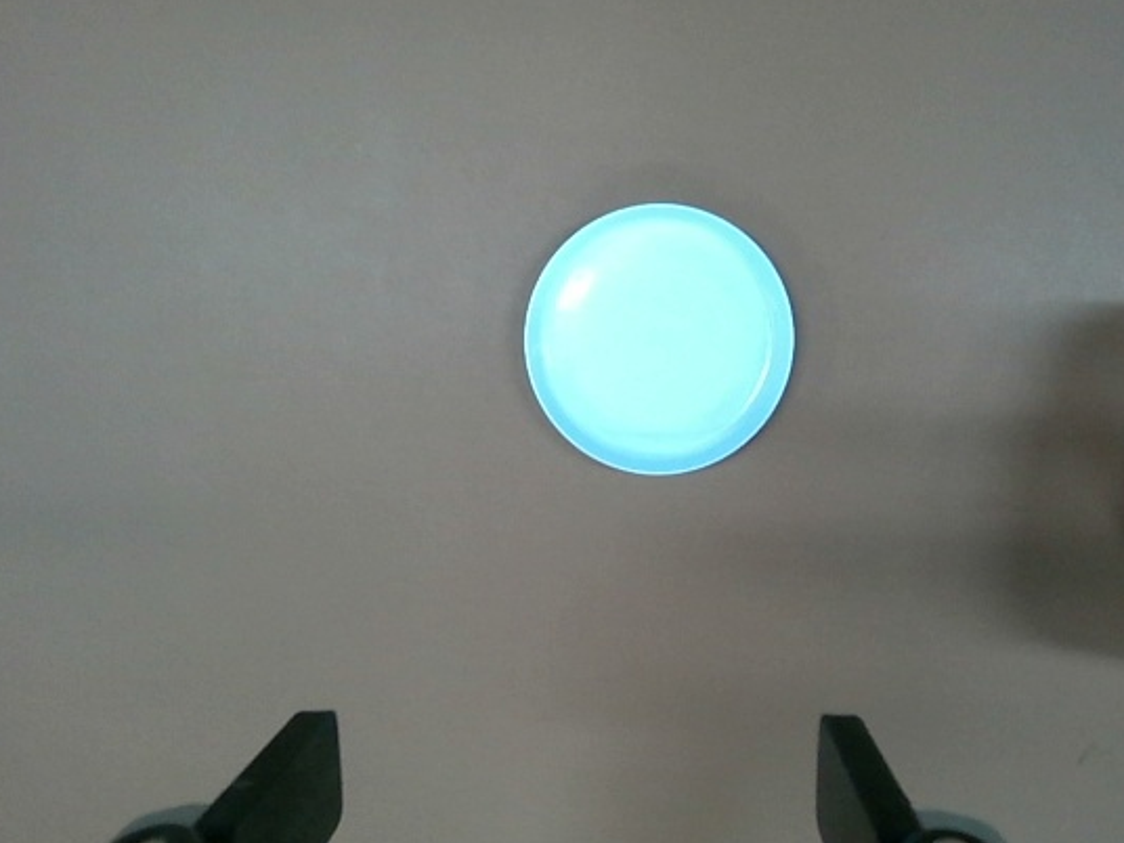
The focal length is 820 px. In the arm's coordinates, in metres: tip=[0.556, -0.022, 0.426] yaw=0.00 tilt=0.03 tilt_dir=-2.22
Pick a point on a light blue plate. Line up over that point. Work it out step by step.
Light blue plate: at (657, 323)
Where the gripper would land: (627, 474)
Error right in the picture ≈ 0.023 m
Error up in the picture ≈ 0.105 m
Picture right, in the arm's axes = (cos(yaw), sin(yaw)) = (cos(0.00), sin(0.00)) = (1.000, 0.000)
Picture up, in the arm's axes = (-sin(yaw), cos(yaw)) = (0.000, 1.000)
Move = error right * picture right + error up * picture up = 0.023 * (1.000, 0.000) + 0.105 * (0.000, 1.000) = (0.023, 0.105) m
New position = tip + move = (0.556, -0.022) + (0.023, 0.105) = (0.579, 0.083) m
Distance to move = sqrt(0.023^2 + 0.105^2) = 0.107 m
Lined up already (within 0.02 m)? 0.107 >= 0.02, so no
